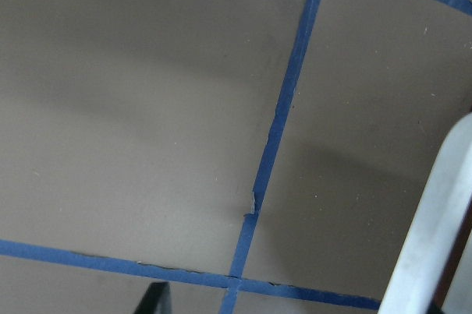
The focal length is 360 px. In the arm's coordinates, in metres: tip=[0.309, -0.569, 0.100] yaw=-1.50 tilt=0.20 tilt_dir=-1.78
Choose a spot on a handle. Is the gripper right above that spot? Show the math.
Handle: pixel (437, 224)
Spot straight below the gripper: (241, 216)
Gap right in the image ≈ 0.065 m
Gap up in the image ≈ 0.029 m (measured in the arm's xy plane; from this camera angle, the point appears below the landing spot)
Image right, in the arm's axes = (cos(yaw), sin(yaw)) = (cos(-1.50), sin(-1.50)) = (0.071, -0.997)
Image up, in the arm's axes = (-sin(yaw), cos(yaw)) = (0.997, 0.071)
Move = gap right · image right + gap up · image up = 0.065 · (0.071, -0.997) + 0.029 · (0.997, 0.071) = (0.034, -0.063) m
New position = tip + move = (0.309, -0.569) + (0.034, -0.063) = (0.343, -0.632) m
Distance to move = √(0.034² + (-0.063)²) = 0.072 m
Lined up (within 0.02 m)? 0.072 ≥ 0.02, so no
